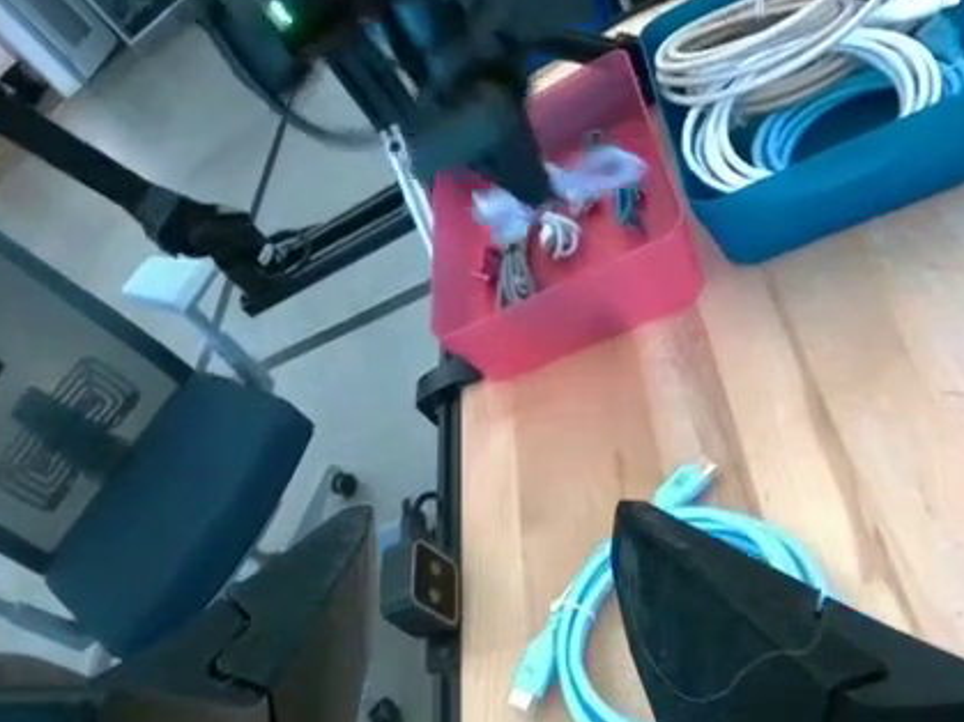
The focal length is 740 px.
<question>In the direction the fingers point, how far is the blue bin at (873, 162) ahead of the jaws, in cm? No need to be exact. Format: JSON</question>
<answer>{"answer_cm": 34}</answer>
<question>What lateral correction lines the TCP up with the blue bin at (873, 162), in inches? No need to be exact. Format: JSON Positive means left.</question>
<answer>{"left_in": -10}</answer>
